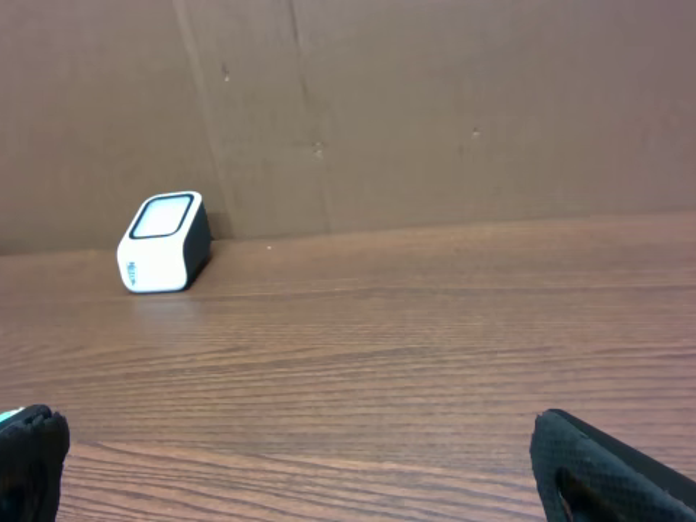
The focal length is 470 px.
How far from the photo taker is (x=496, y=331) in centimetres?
41.0

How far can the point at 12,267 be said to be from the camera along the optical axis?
0.714 meters

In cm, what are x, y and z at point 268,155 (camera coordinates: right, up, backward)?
(-10.6, 14.0, -62.0)

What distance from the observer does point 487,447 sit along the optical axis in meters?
0.306

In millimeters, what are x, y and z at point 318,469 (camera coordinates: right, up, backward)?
(-20, -135, -305)

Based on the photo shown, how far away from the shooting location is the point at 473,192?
0.597 m

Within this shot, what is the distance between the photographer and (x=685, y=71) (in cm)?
50.4

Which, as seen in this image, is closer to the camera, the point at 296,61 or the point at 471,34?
the point at 471,34

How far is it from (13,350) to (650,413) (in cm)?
58.6

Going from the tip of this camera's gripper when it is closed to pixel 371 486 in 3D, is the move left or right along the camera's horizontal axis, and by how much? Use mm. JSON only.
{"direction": "right", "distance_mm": 23}

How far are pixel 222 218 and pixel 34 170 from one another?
12.79 inches

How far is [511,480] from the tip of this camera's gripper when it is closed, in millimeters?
235

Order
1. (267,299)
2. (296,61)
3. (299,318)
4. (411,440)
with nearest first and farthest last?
(411,440), (299,318), (267,299), (296,61)

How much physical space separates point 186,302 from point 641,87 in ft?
1.788

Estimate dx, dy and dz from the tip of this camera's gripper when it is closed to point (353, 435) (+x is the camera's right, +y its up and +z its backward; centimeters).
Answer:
(1.1, -8.6, -23.2)

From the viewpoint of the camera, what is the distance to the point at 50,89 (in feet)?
2.074

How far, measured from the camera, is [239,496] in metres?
0.294

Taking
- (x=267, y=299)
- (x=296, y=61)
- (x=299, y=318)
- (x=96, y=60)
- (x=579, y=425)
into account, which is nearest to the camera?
(x=579, y=425)

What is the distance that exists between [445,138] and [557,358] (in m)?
0.302

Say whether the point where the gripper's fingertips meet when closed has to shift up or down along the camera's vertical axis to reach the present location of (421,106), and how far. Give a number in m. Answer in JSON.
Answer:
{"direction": "up", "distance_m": 0.216}

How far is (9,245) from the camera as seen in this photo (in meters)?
0.788

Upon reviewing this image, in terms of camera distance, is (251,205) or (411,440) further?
(251,205)

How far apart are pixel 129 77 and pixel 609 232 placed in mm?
619

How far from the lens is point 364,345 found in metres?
0.416

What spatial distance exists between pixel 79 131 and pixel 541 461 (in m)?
0.743

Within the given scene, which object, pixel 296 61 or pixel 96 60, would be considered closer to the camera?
pixel 296 61

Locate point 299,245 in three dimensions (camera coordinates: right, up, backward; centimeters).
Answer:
(-6.6, 2.0, -62.7)
